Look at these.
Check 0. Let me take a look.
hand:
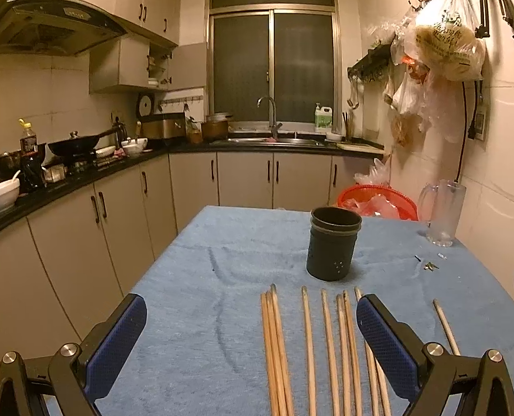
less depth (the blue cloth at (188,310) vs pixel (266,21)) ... The blue cloth at (188,310).
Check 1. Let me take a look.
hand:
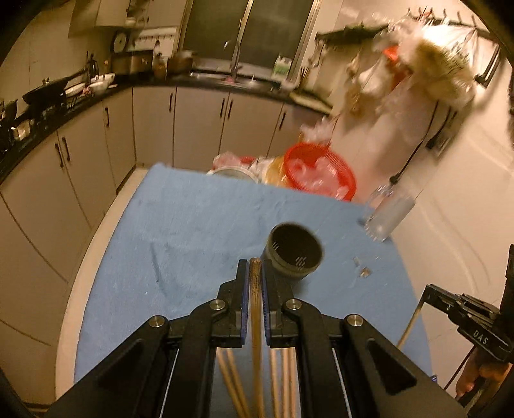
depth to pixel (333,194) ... 2.4 ft.
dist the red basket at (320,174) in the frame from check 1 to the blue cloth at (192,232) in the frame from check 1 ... 1.8 ft.
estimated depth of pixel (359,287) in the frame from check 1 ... 1.1 ft.
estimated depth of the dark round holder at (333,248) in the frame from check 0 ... 1.2 ft.
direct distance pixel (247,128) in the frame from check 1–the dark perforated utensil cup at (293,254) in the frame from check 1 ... 4.0 ft.
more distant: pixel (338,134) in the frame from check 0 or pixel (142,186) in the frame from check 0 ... Pixel (338,134) in the frame from check 0.
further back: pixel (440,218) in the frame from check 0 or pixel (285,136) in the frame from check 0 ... Pixel (285,136) in the frame from check 0.
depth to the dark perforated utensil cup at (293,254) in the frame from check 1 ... 1.0 ft.
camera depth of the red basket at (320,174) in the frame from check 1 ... 2.3 ft.
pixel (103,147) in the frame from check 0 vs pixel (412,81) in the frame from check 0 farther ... Pixel (103,147) in the frame from check 0.
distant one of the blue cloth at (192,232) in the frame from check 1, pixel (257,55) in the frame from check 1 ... Pixel (257,55) in the frame from check 1.
